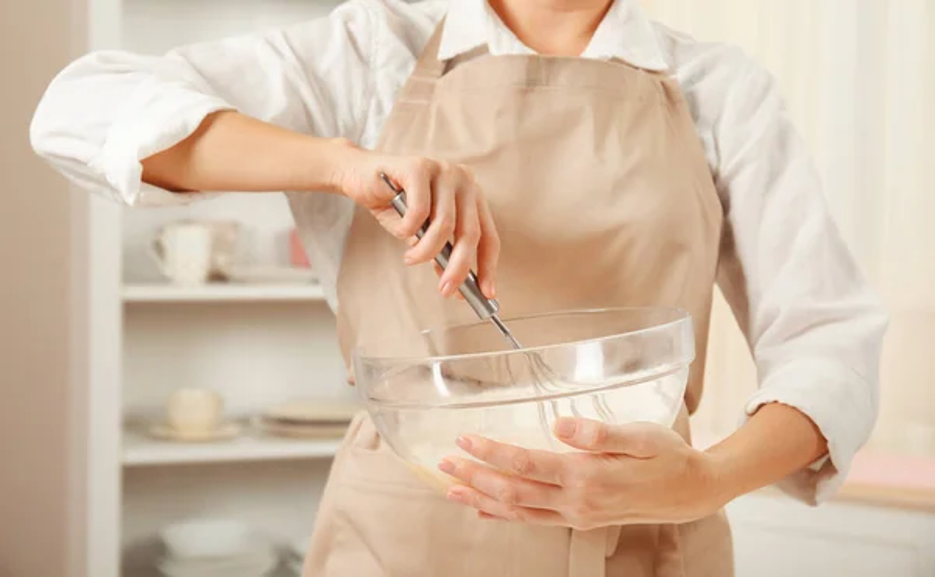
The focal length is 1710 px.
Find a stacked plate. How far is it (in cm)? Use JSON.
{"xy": [309, 418], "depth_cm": 273.4}
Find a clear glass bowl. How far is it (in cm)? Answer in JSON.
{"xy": [522, 379], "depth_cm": 131.5}
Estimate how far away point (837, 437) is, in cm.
151.1
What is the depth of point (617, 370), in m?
1.32
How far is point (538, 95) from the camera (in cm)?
158.6
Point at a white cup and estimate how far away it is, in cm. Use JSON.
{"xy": [184, 253], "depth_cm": 265.3}
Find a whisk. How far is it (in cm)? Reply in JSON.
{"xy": [490, 314], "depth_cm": 140.5}
